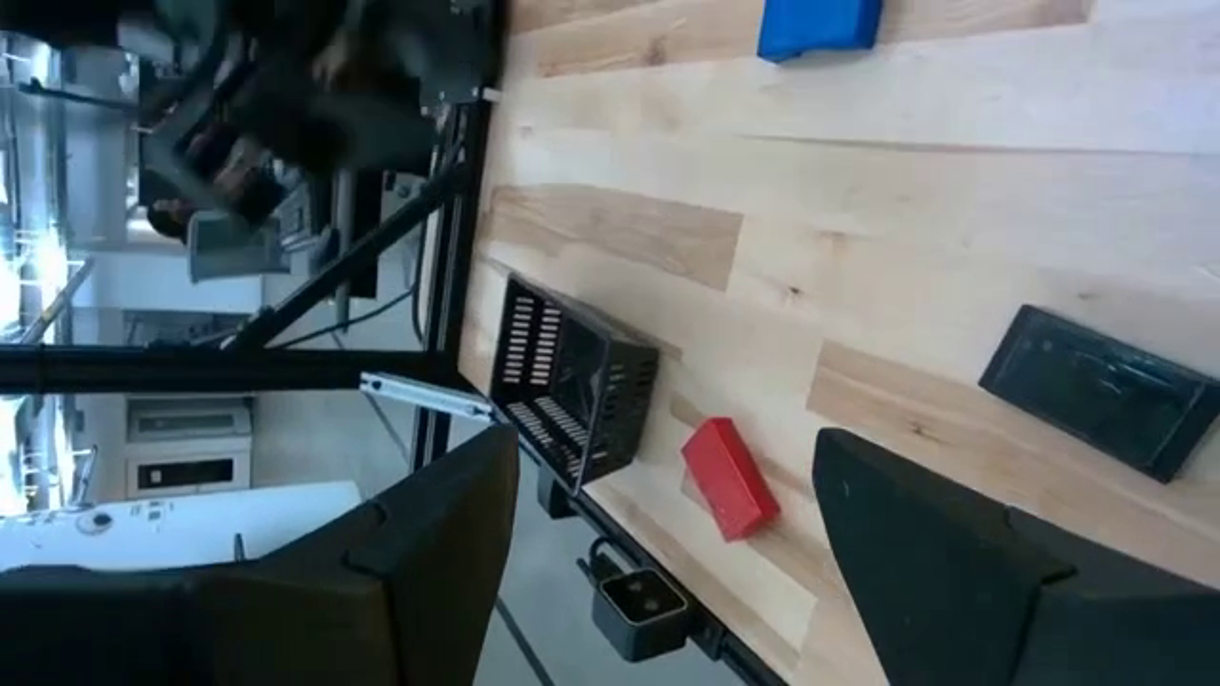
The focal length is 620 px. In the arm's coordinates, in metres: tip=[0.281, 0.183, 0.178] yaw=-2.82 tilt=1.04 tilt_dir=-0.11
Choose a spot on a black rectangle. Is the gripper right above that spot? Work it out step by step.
Black rectangle: at (1104, 389)
Going straight down, the gripper lands at: (1089, 406)
Gap right in the picture ≈ 0.004 m
Gap up in the picture ≈ 0.006 m
Picture right, in the arm's axes = (cos(yaw), sin(yaw)) = (cos(-2.82), sin(-2.82)) = (-0.949, -0.316)
Picture up, in the arm's axes = (-sin(yaw), cos(yaw)) = (0.316, -0.949)
Move = gap right × picture right + gap up × picture up = 0.004 × (-0.949, -0.316) + 0.006 × (0.316, -0.949) = (-0.002, -0.007) m
New position = tip + move = (0.281, 0.183) + (-0.002, -0.007) = (0.279, 0.176) m
Length of the move = √((-0.002)² + (-0.007)²) = 0.007 m
Lined up (within 0.02 m)? 0.007 < 0.02, so yes
